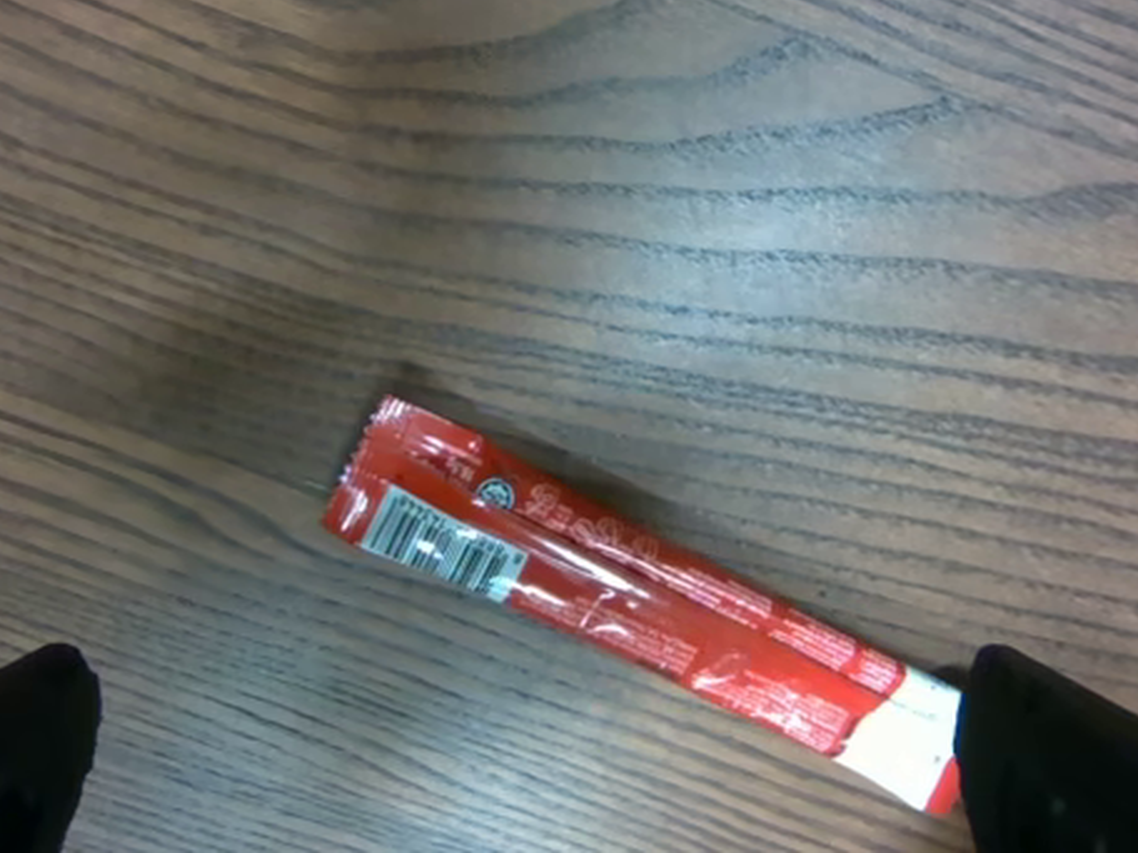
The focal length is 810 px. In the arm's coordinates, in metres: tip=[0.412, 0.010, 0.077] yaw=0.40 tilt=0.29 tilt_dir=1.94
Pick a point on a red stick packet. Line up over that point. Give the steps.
Red stick packet: at (408, 515)
Spot straight below the gripper: (506, 511)
Gap right in the image ≈ -0.020 m
Gap up in the image ≈ -0.002 m
Image right, in the arm's axes = (cos(yaw), sin(yaw)) = (cos(0.40), sin(0.40)) = (0.921, 0.389)
Image up, in the arm's axes = (-sin(yaw), cos(yaw)) = (-0.389, 0.921)
Move = gap right × image right + gap up × image up = -0.020 × (0.921, 0.389) + (-0.002) × (-0.389, 0.921) = (-0.018, -0.010) m
New position = tip + move = (0.412, 0.010) + (-0.018, -0.010) = (0.394, 0.000) m
Length of the move = √((-0.018)² + (-0.010)²) = 0.021 m
Already lined up (within 0.02 m)? 0.021 ≥ 0.02, so no
